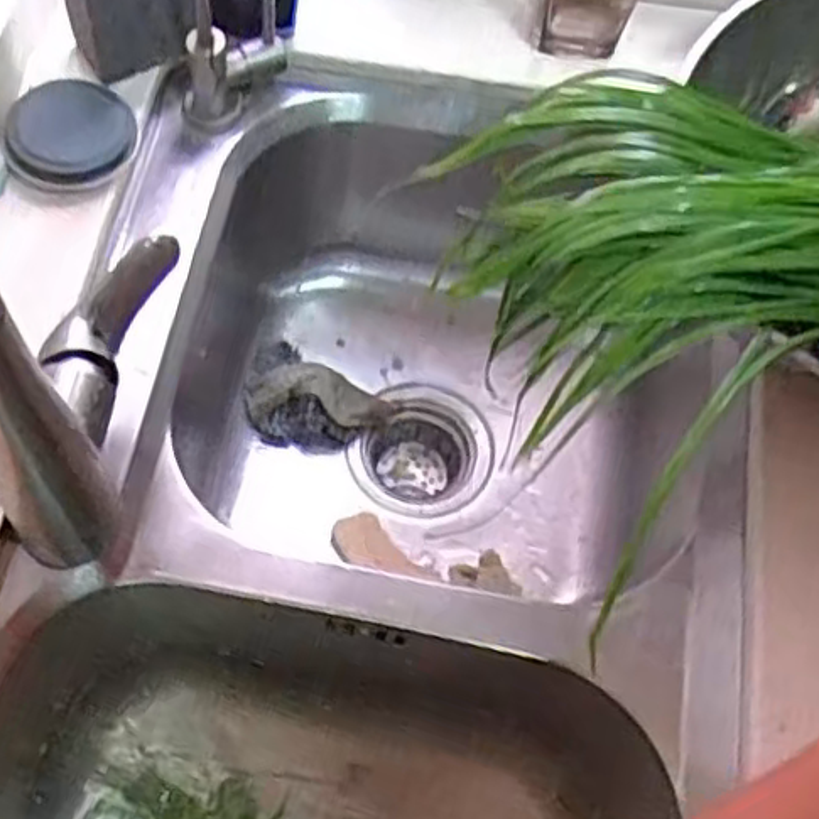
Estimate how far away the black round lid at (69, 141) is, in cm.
64.7
